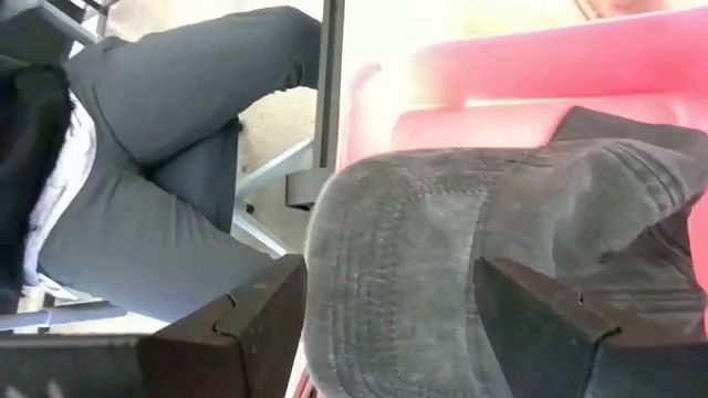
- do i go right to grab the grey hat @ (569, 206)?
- Yep.
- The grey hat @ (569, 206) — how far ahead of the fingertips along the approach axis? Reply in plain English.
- The remaining forward travel before the fingers are even with the grey hat @ (569, 206) is 13 millimeters.
